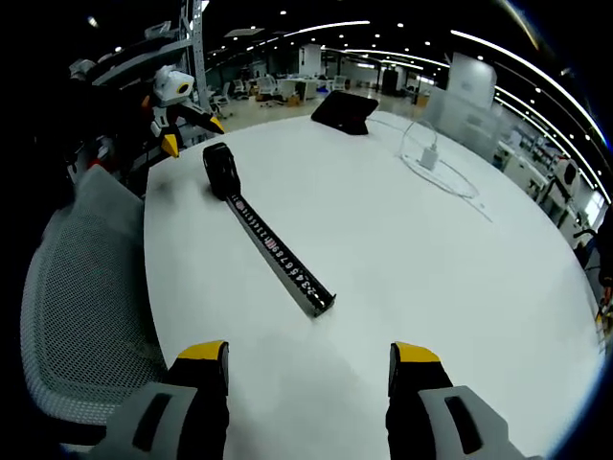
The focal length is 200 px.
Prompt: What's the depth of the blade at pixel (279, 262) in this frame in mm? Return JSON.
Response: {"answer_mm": 223}

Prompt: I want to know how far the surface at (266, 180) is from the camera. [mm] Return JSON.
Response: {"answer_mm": 335}

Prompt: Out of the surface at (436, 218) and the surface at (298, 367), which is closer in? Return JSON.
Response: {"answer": "surface at (298, 367)"}

